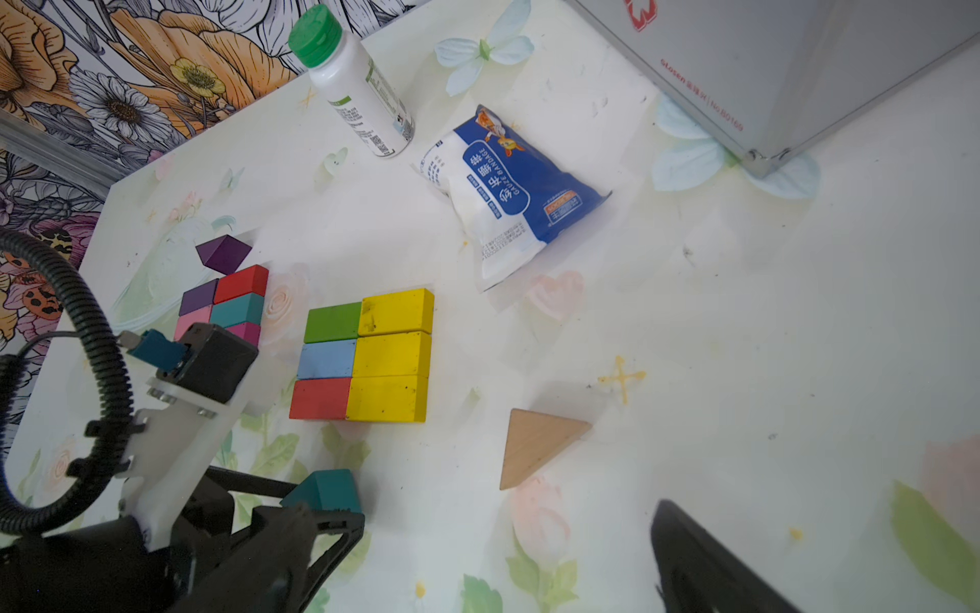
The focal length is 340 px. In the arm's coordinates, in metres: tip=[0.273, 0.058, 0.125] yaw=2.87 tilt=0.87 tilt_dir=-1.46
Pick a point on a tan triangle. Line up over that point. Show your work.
Tan triangle: at (539, 435)
Spot straight below the gripper: (566, 480)
Offset right in the image ≈ -0.007 m
Offset up in the image ≈ 0.022 m
Image right, in the arm's axes = (cos(yaw), sin(yaw)) = (cos(2.87), sin(2.87)) = (-0.963, 0.268)
Image up, in the arm's axes = (-sin(yaw), cos(yaw)) = (-0.268, -0.963)
Move = offset right · image right + offset up · image up = -0.007 · (-0.963, 0.268) + 0.022 · (-0.268, -0.963) = (0.001, -0.023) m
Target = tip + move = (0.273, 0.058) + (0.001, -0.023) = (0.274, 0.035) m
Length of the move = √(0.001² + (-0.023)²) = 0.023 m
Lined up already (within 0.02 m)? 0.023 ≥ 0.02, so no
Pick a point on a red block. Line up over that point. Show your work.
Red block: at (318, 397)
Spot straight below the gripper: (566, 480)
Offset right in the image ≈ -0.189 m
Offset up in the image ≈ 0.050 m
Image right, in the arm's axes = (cos(yaw), sin(yaw)) = (cos(2.87), sin(2.87)) = (-0.963, 0.268)
Image up, in the arm's axes = (-sin(yaw), cos(yaw)) = (-0.268, -0.963)
Move = offset right · image right + offset up · image up = -0.189 · (-0.963, 0.268) + 0.050 · (-0.268, -0.963) = (0.169, -0.099) m
Target = tip + move = (0.273, 0.058) + (0.169, -0.099) = (0.442, -0.041) m
Length of the move = √(0.169² + (-0.099)²) = 0.196 m
Lined up already (within 0.02 m)? 0.196 ≥ 0.02, so no
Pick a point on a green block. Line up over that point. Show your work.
Green block: at (332, 322)
Spot straight below the gripper: (566, 480)
Offset right in the image ≈ -0.186 m
Offset up in the image ≈ 0.108 m
Image right, in the arm's axes = (cos(yaw), sin(yaw)) = (cos(2.87), sin(2.87)) = (-0.963, 0.268)
Image up, in the arm's axes = (-sin(yaw), cos(yaw)) = (-0.268, -0.963)
Move = offset right · image right + offset up · image up = -0.186 · (-0.963, 0.268) + 0.108 · (-0.268, -0.963) = (0.150, -0.154) m
Target = tip + move = (0.273, 0.058) + (0.150, -0.154) = (0.423, -0.096) m
Length of the move = √(0.150² + (-0.154)²) = 0.215 m
Lined up already (within 0.02 m)? 0.215 ≥ 0.02, so no
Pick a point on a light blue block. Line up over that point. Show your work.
Light blue block: at (324, 358)
Spot straight below the gripper: (566, 480)
Offset right in the image ≈ -0.188 m
Offset up in the image ≈ 0.079 m
Image right, in the arm's axes = (cos(yaw), sin(yaw)) = (cos(2.87), sin(2.87)) = (-0.963, 0.268)
Image up, in the arm's axes = (-sin(yaw), cos(yaw)) = (-0.268, -0.963)
Move = offset right · image right + offset up · image up = -0.188 · (-0.963, 0.268) + 0.079 · (-0.268, -0.963) = (0.160, -0.126) m
Target = tip + move = (0.273, 0.058) + (0.160, -0.126) = (0.433, -0.068) m
Length of the move = √(0.160² + (-0.126)²) = 0.204 m
Lined up already (within 0.02 m)? 0.204 ≥ 0.02, so no
